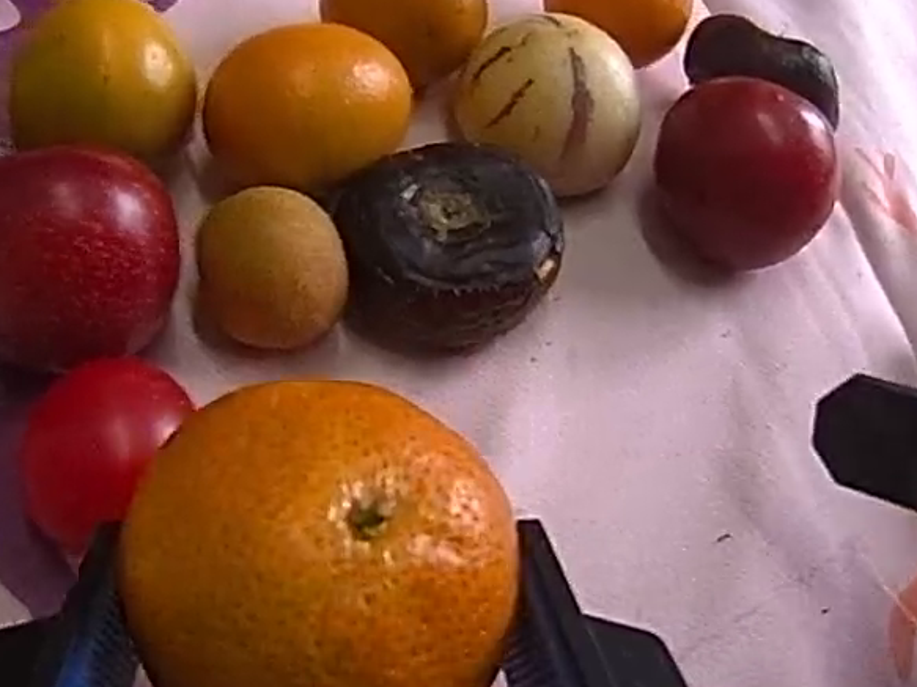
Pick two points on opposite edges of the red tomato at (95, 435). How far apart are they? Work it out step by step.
True size ≈ 2.8 cm
Opposite edges: (36, 524), (145, 361)
Size in the image = √((145 − 36)² + (524 − 361)²) = 196 px
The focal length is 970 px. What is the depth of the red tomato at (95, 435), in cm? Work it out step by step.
Distance = focal length × true size / size in the image = 970 × 2.8 / 196 = 13.9 cm
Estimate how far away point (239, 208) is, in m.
0.16
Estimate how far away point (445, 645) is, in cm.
9.4
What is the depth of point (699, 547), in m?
0.16
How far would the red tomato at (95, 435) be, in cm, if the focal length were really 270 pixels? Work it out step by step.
Distance = focal length × true size / size in the image = 270 × 2.8 / 196 = 3.9 cm
